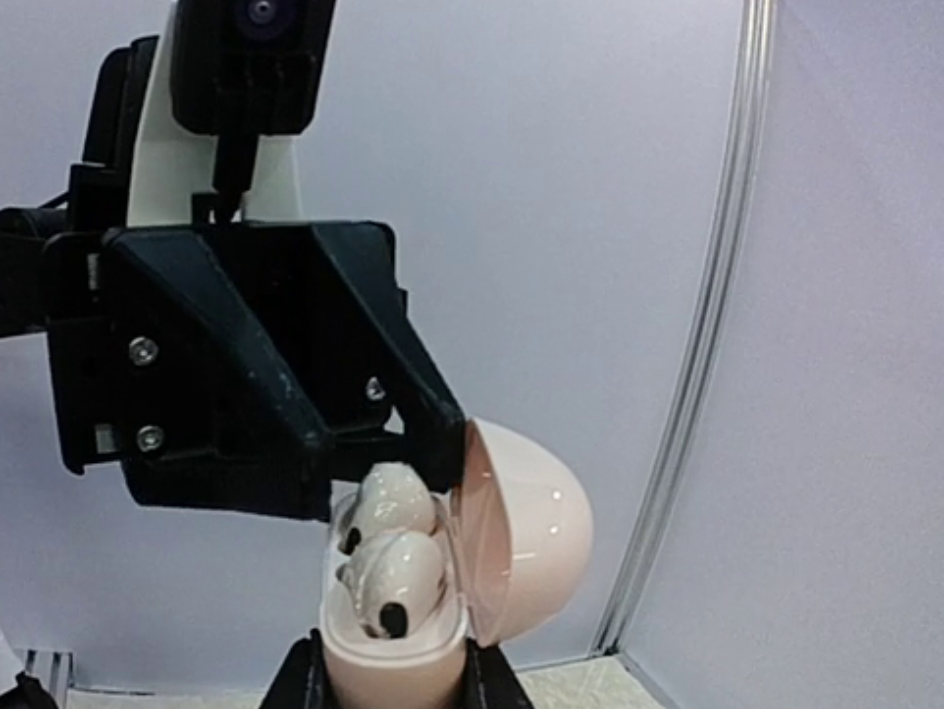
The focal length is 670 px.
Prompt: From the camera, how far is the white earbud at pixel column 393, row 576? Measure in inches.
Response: Approximately 3.2 inches.

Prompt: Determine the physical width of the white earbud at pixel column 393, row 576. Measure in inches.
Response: Around 0.5 inches across.

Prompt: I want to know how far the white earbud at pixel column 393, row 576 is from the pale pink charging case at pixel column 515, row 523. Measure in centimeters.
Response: Just about 1.7 centimeters.

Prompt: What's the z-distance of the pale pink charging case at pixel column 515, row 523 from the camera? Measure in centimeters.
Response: Depth: 8.0 centimeters.

